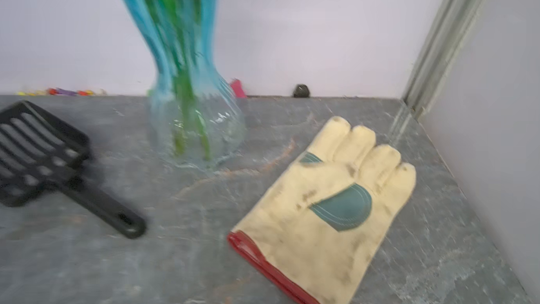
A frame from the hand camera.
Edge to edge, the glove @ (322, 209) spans 13 cm.
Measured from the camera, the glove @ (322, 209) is 29 cm away.
